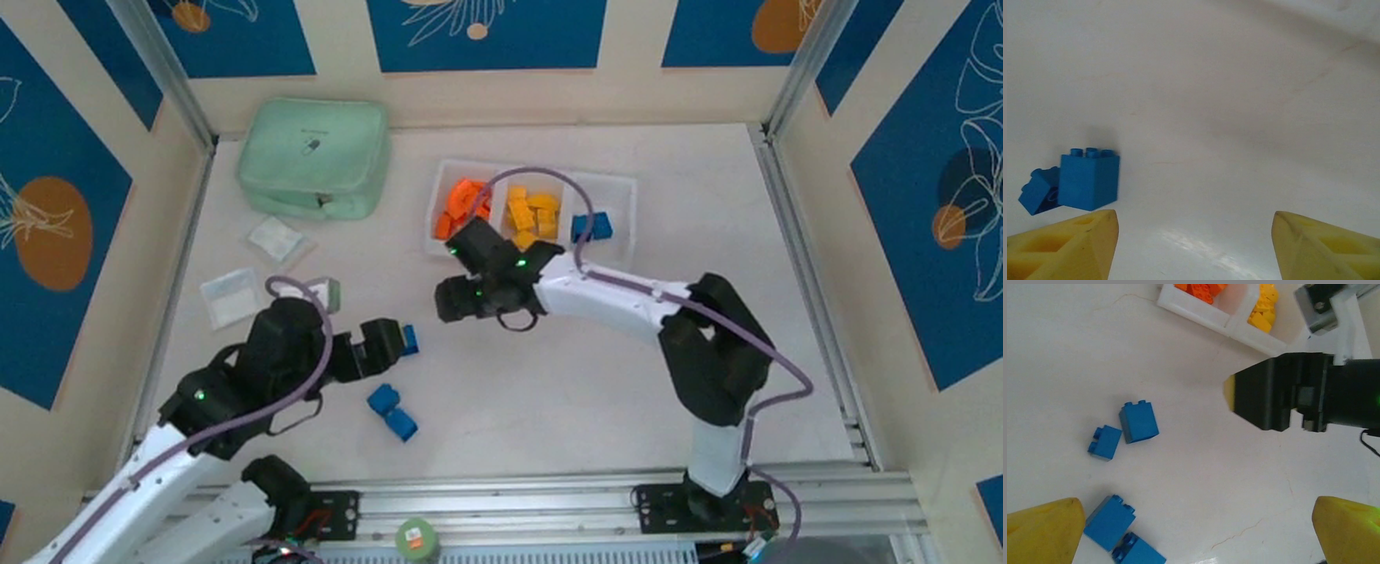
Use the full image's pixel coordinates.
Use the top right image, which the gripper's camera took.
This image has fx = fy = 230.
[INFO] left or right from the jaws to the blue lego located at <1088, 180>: left
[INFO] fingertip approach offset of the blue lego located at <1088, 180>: 6 cm
